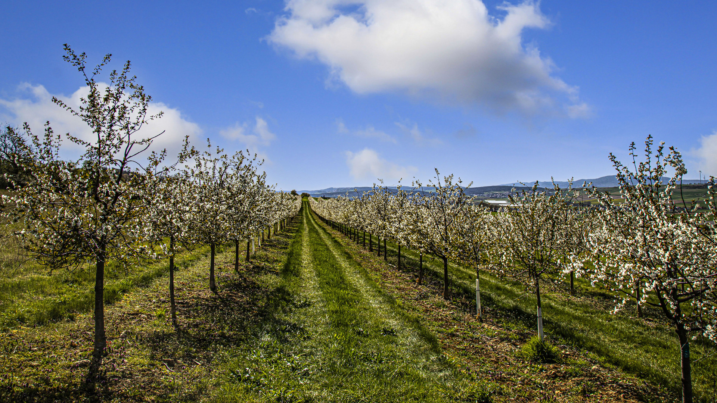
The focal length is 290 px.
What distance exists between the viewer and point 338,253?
2788 centimetres

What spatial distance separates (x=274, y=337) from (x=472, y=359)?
21.5 feet

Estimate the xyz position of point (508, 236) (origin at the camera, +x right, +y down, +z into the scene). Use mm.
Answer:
(6216, 1459, 11961)

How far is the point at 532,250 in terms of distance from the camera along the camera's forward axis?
10.8m

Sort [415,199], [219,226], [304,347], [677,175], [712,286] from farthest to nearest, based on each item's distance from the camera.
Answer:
[415,199] > [219,226] > [304,347] > [677,175] > [712,286]

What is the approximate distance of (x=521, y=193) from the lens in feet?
40.4

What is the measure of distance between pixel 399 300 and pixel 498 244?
546 centimetres

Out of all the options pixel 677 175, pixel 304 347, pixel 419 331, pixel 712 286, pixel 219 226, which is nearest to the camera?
pixel 712 286

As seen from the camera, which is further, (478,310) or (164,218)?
(478,310)

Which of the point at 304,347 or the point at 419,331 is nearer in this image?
the point at 304,347

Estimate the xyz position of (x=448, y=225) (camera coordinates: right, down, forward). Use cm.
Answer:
(477, 129, 1530)

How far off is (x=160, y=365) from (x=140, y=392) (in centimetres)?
119

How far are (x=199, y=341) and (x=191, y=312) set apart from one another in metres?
2.54

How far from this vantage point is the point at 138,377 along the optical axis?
7109mm

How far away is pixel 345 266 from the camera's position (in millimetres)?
22141

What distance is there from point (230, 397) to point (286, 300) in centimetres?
706

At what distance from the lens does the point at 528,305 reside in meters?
14.4

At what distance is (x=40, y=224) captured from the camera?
635cm

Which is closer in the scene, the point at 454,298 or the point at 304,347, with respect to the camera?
the point at 304,347

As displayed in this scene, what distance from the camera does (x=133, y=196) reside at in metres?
8.01

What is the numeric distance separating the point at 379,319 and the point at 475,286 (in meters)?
8.10

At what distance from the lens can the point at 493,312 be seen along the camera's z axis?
13562 millimetres

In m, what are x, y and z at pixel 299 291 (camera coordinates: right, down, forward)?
(-3.10, 4.74, 15.15)
